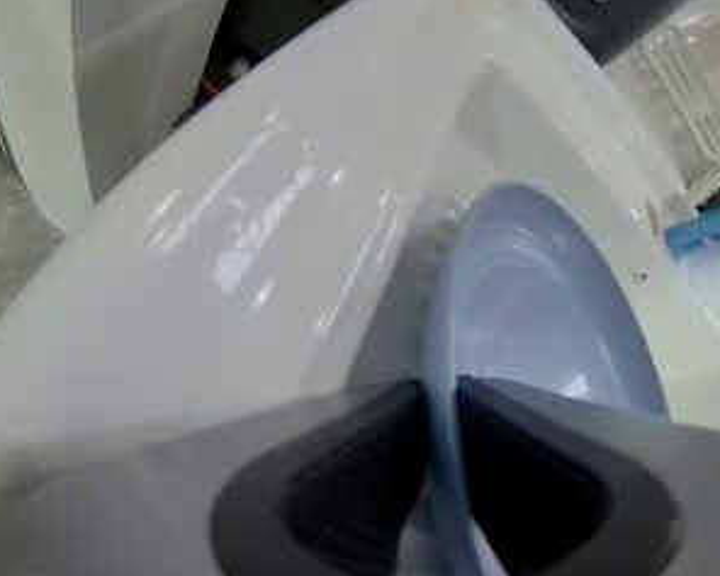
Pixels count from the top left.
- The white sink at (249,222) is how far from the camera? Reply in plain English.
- Close to 8.7 cm.
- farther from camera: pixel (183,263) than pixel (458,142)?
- no
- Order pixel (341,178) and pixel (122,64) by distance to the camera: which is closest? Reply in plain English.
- It's pixel (341,178).
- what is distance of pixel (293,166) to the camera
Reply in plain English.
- It's about 8.3 cm away.
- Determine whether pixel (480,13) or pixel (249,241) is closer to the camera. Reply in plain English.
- Pixel (249,241) is nearer.
